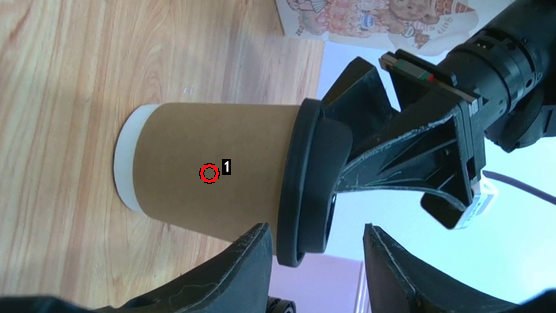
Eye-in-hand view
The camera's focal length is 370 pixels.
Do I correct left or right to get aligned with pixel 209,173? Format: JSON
{"answer": "left"}
